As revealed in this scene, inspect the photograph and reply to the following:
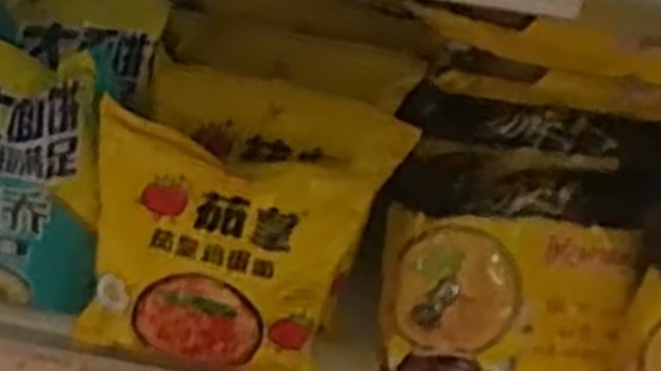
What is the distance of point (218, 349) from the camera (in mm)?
612

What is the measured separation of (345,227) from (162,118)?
11.9cm

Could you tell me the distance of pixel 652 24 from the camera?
0.584m

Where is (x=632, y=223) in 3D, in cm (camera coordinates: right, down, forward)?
(16.4, 2.1, 62.2)

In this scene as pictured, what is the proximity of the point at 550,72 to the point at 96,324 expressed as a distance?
29.4cm

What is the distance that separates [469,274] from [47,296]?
24.4 cm

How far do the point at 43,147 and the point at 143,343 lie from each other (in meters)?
0.125

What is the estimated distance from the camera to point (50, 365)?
65.7 centimetres

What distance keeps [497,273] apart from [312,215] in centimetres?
11.7

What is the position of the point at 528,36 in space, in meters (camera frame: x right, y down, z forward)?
(0.104, -0.078, 0.600)

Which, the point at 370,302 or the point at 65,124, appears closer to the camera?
the point at 65,124

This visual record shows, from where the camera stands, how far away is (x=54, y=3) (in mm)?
611

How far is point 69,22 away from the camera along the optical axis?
0.611 m

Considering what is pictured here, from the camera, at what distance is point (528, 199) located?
618 mm

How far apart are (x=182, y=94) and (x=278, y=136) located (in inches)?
2.27

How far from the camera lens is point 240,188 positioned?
567 millimetres

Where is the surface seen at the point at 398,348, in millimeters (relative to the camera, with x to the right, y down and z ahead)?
(38, 93, 628)

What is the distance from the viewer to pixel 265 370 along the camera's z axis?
2.020 feet

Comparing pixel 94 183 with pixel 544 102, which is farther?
pixel 544 102

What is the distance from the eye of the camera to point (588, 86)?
63.6 cm
